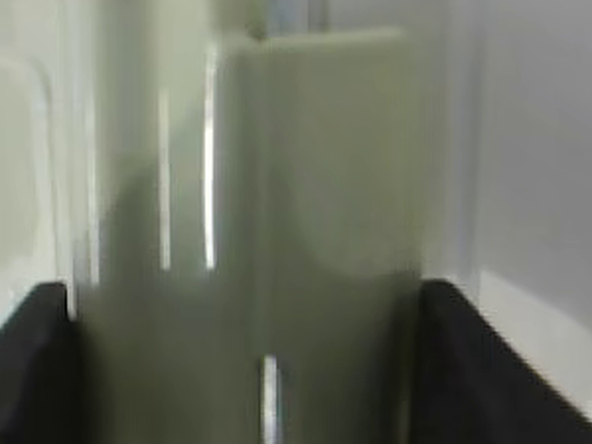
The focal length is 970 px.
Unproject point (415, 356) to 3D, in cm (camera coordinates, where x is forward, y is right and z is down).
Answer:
(10.7, 1.3, 1.4)

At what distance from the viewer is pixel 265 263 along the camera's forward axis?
0.094m

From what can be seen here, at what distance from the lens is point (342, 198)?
96mm

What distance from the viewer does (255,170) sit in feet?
0.297

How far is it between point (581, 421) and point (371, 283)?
0.024 m

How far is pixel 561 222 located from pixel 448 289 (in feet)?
0.090

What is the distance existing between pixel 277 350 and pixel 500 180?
0.188 ft

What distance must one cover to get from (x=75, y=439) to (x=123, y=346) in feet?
0.039

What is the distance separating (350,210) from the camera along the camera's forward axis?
9.7cm

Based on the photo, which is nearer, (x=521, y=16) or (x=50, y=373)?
(x=50, y=373)

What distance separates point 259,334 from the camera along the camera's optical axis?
9.6 centimetres

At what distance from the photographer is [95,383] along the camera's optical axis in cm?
11.0

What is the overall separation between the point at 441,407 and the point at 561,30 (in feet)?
0.185

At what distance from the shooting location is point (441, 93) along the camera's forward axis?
14.5cm

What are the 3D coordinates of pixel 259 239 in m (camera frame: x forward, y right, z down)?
(0.093, -0.004, 0.002)

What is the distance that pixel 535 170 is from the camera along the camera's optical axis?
13.6 cm

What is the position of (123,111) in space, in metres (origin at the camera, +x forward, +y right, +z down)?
(0.098, -0.018, -0.011)

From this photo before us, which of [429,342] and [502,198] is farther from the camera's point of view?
[502,198]

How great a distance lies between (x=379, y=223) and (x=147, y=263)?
2.4cm

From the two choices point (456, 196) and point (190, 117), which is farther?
point (456, 196)

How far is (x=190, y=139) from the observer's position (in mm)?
93
